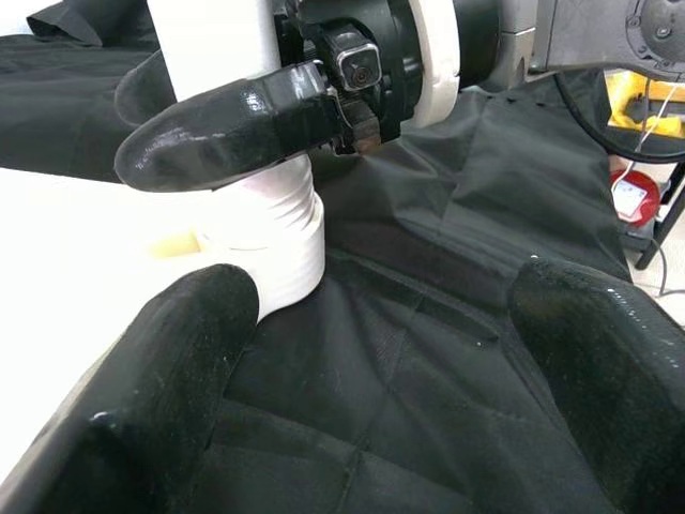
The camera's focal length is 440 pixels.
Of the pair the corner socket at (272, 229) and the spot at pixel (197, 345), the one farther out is the corner socket at (272, 229).
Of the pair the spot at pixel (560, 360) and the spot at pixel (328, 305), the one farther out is the spot at pixel (328, 305).
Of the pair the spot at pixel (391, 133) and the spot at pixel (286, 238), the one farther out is the spot at pixel (286, 238).
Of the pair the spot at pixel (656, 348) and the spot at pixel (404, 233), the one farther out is the spot at pixel (404, 233).
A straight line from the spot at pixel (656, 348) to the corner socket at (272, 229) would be 5.3 inches long.
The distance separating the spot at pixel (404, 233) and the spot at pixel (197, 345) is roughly 6.6 inches.
